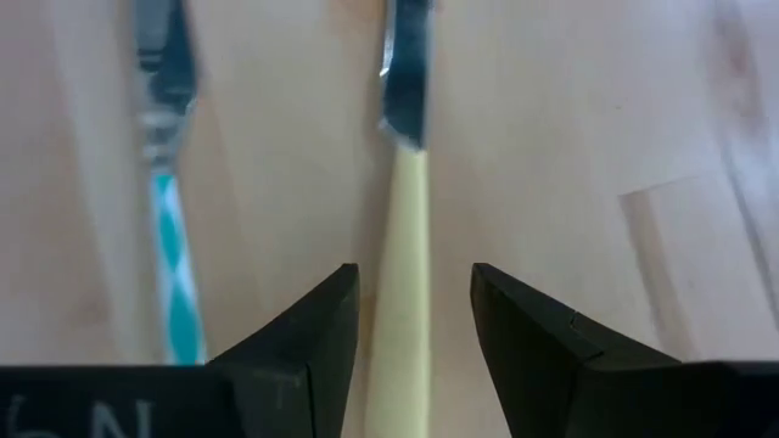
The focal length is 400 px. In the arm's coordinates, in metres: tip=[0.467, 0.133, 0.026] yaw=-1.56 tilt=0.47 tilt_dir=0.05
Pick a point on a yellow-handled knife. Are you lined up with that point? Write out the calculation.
Yellow-handled knife: pixel (408, 231)
Where the gripper would land: (419, 278)
Error right in the picture ~ -0.003 m
Error up in the picture ~ 0.015 m
Picture right, in the arm's axes = (cos(yaw), sin(yaw)) = (cos(-1.56), sin(-1.56)) = (0.011, -1.000)
Picture up, in the arm's axes = (-sin(yaw), cos(yaw)) = (1.000, 0.011)
Move = error right * picture right + error up * picture up = -0.003 * (0.011, -1.000) + 0.015 * (1.000, 0.011) = (0.015, 0.003) m
Goal = tip + move = (0.467, 0.133) + (0.015, 0.003) = (0.482, 0.136) m
Length of the move = sqrt(0.015**2 + 0.003**2) = 0.015 m
Lined up (within 0.02 m)? 0.015 < 0.02, so yes
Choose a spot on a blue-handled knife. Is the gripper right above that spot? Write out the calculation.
Blue-handled knife: pixel (174, 263)
Where the gripper would land: (419, 278)
Error right in the picture ~ -0.078 m
Error up in the picture ~ 0.004 m
Picture right, in the arm's axes = (cos(yaw), sin(yaw)) = (cos(-1.56), sin(-1.56)) = (0.011, -1.000)
Picture up, in the arm's axes = (-sin(yaw), cos(yaw)) = (1.000, 0.011)
Move = error right * picture right + error up * picture up = -0.078 * (0.011, -1.000) + 0.004 * (1.000, 0.011) = (0.003, 0.078) m
Goal = tip + move = (0.467, 0.133) + (0.003, 0.078) = (0.470, 0.211) m
Length of the move = sqrt(0.003**2 + 0.078**2) = 0.078 m
Lined up (within 0.02 m)? 0.078 >= 0.02, so no
